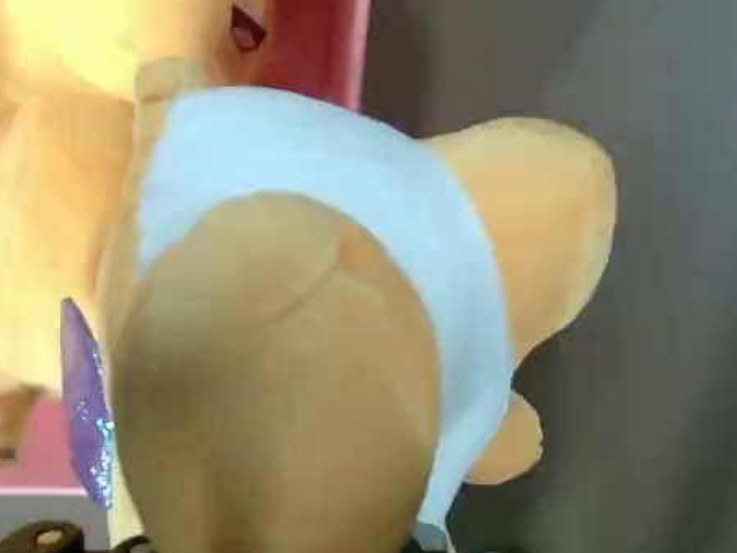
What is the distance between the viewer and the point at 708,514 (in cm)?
56.3

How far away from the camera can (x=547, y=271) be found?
149mm

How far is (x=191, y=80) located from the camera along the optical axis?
0.485 ft

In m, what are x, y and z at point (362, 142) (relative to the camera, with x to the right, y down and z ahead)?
(-0.001, -0.027, 0.126)

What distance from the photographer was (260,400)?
9.0 cm

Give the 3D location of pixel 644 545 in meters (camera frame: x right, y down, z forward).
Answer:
(0.259, 0.253, 0.586)

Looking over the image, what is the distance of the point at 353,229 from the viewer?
105 mm

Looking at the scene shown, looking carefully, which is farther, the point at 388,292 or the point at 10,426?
the point at 10,426

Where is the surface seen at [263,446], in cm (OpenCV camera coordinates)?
(-1.5, 2.4, 8.9)

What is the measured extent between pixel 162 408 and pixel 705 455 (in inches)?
21.17

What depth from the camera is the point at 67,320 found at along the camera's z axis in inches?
6.76

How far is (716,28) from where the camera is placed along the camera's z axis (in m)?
0.317

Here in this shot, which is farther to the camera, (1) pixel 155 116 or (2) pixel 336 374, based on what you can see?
(1) pixel 155 116

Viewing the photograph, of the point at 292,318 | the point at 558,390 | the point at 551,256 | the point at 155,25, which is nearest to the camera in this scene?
the point at 292,318

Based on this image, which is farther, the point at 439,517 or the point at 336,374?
the point at 439,517

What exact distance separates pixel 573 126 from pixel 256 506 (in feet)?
1.004

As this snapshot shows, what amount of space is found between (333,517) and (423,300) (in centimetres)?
3.8

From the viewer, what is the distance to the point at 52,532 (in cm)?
10.6

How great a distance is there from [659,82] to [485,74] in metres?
0.094

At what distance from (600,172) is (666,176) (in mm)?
228

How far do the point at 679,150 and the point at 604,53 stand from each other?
0.077m

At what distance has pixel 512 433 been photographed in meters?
0.189

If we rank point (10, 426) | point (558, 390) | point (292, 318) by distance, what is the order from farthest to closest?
point (558, 390)
point (10, 426)
point (292, 318)
